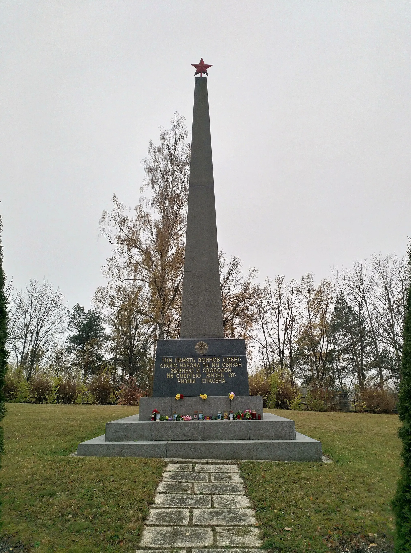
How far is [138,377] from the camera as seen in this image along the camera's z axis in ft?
92.5

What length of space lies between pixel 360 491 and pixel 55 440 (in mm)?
5623

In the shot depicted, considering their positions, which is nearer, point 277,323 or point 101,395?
point 101,395

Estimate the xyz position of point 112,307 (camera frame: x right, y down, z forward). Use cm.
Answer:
(-502, 165, 2030)

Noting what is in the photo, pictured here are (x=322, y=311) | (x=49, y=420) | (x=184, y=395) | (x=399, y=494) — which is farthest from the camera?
(x=322, y=311)

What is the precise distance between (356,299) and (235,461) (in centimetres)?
2248

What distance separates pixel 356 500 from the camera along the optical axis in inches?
180

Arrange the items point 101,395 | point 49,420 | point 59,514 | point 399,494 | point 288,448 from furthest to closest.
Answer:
1. point 101,395
2. point 49,420
3. point 288,448
4. point 59,514
5. point 399,494

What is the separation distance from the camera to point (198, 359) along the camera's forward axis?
7742mm

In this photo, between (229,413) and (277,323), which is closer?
(229,413)

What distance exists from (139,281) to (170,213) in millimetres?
4552

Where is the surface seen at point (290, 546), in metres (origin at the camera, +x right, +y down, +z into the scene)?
(0.81, 2.57, 3.59)

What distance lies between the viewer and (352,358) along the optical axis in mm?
25938

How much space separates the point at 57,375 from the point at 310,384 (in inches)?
688

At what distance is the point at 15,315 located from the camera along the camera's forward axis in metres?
28.7

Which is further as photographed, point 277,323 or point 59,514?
point 277,323

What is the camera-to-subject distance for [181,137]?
70.5ft

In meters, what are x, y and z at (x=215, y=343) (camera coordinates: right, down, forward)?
(0.21, 1.40, 7.85)

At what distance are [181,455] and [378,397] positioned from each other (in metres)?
13.6

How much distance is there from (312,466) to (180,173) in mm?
17309

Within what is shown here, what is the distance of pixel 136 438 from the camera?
6656 millimetres

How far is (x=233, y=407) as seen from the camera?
7387 mm

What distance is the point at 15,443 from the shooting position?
278 inches
